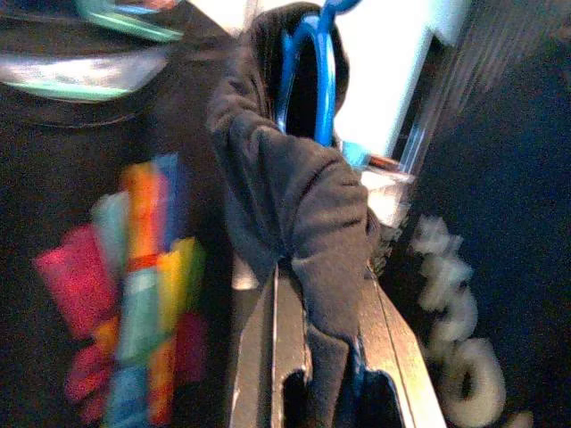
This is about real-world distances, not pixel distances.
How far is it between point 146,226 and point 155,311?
8.8 centimetres

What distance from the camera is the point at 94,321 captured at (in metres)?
0.329

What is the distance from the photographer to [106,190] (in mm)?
306

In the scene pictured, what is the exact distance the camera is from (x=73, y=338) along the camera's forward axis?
323mm

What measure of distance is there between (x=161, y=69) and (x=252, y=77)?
0.198 metres

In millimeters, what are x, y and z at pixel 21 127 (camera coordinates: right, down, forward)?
(-187, -58, 258)

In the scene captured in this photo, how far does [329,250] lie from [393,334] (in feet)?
0.068

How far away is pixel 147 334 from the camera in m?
0.358

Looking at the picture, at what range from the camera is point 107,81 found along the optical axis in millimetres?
285

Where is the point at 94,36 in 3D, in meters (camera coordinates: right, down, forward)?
(-0.145, -0.132, 0.275)

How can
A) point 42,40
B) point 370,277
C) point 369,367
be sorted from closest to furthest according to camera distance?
point 369,367, point 370,277, point 42,40

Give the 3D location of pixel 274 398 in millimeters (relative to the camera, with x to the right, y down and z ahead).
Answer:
(-2, 32, 61)

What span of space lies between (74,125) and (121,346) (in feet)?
0.685

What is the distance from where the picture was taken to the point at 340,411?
0.070 m

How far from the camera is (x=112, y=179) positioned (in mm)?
307

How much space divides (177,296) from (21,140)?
19.3 cm

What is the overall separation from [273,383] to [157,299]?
1.060 ft

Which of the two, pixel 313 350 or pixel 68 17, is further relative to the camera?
pixel 68 17

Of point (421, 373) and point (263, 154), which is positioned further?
point (263, 154)

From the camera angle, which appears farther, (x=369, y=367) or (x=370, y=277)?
(x=370, y=277)

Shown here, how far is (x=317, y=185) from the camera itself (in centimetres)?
8.7

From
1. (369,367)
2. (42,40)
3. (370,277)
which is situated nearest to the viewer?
(369,367)

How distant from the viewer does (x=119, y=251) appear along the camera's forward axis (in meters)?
0.326
